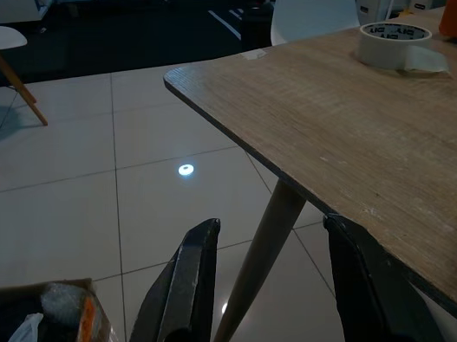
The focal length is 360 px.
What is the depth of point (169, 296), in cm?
7.2
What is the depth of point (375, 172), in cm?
24.6
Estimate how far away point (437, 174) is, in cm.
24.4
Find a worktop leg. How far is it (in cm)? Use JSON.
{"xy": [285, 205], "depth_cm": 45.9}
